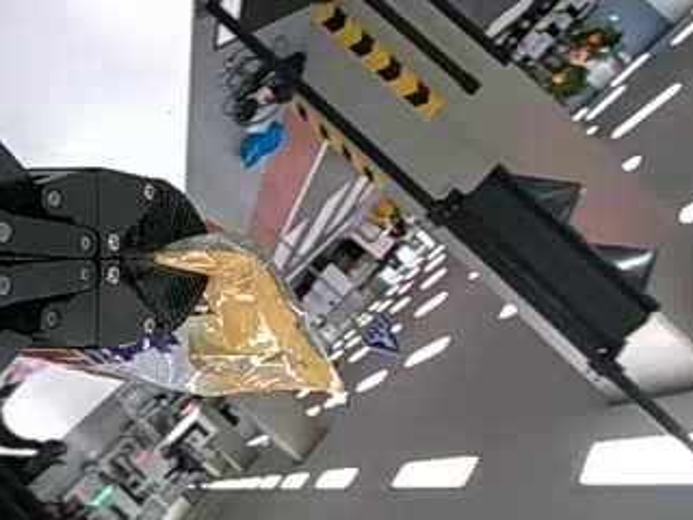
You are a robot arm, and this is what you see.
<question>How far does the camera sit from the point at x=676, y=395?</question>
<answer>2.36 m</answer>
<question>what's the real distance the point at x=613, y=401 to the point at x=323, y=284</question>
<answer>9.03 m</answer>
<question>the depth at the point at x=510, y=438?</question>
<answer>3.45 m</answer>
